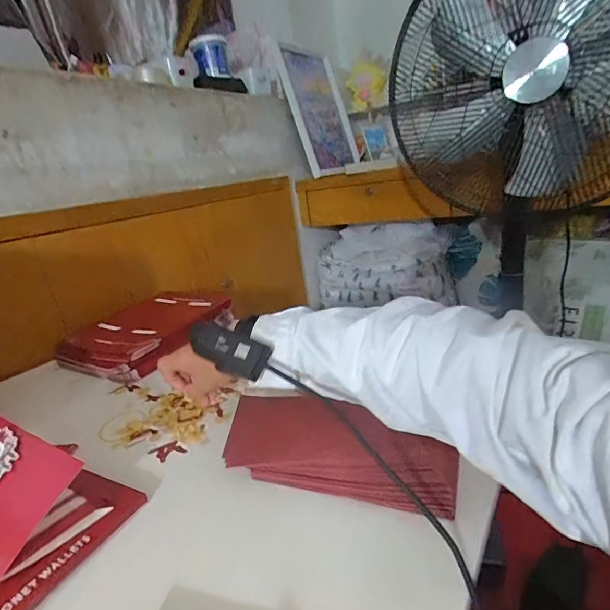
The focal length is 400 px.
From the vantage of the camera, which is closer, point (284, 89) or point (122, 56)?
point (284, 89)

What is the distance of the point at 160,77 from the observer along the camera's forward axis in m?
0.987

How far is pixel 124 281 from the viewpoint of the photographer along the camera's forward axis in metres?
0.844

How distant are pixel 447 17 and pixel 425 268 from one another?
2.544 ft

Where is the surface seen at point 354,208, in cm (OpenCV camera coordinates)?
(17.4, -34.2, 141.9)

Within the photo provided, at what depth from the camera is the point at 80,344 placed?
65.0 centimetres

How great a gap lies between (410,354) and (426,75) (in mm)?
723

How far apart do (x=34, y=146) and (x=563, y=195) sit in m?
1.002

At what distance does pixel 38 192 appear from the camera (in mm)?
744

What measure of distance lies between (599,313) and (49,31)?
1.767m

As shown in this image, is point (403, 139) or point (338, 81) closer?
point (403, 139)

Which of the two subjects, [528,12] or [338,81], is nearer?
[528,12]

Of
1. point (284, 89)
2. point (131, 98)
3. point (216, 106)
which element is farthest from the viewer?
point (284, 89)

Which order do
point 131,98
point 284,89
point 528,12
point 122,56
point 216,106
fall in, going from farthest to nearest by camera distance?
point 122,56 > point 284,89 > point 216,106 > point 131,98 > point 528,12

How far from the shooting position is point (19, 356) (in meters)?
0.722

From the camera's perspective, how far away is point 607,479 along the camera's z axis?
0.621ft

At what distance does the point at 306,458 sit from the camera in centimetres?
36.2

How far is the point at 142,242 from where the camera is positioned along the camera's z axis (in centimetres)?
89.5

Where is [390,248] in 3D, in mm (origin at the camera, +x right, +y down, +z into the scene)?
(306, -202, 1430)

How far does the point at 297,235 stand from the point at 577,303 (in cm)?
92.8

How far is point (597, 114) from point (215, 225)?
0.878 meters

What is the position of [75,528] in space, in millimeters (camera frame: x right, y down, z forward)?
(-188, 183, 329)

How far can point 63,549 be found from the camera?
1.028ft
